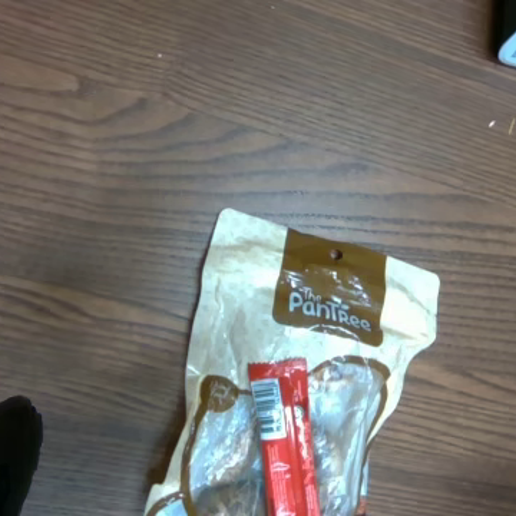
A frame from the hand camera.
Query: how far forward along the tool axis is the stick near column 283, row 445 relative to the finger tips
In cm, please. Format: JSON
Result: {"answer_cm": 11.6}
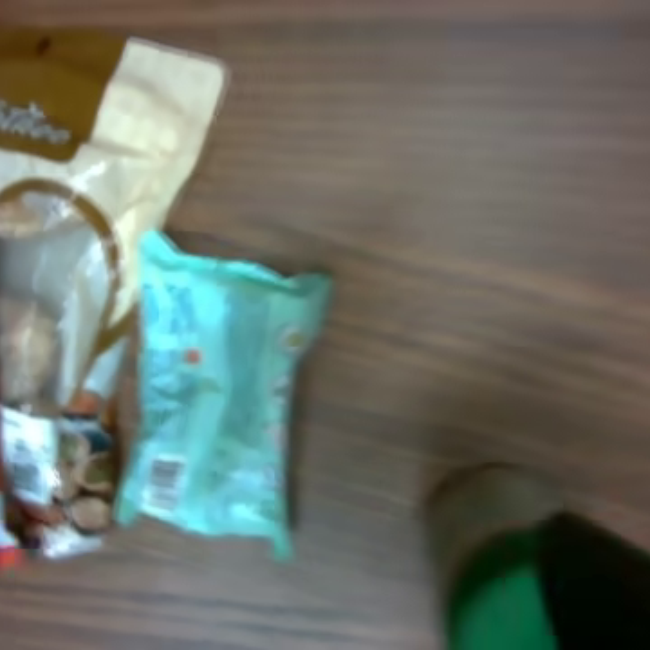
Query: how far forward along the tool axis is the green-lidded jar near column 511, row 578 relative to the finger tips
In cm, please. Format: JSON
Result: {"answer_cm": 5.1}
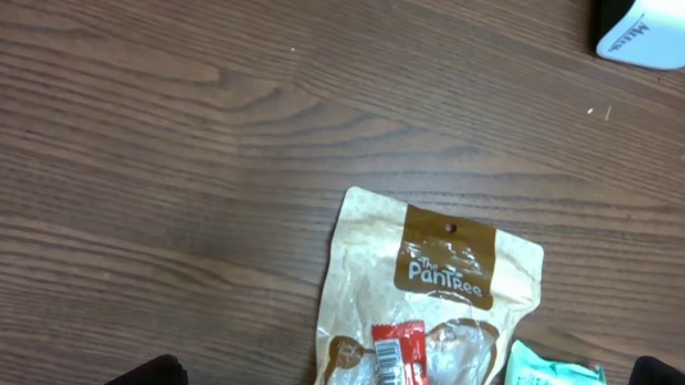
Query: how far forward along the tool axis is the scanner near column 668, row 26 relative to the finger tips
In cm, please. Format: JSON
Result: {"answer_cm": 25.7}
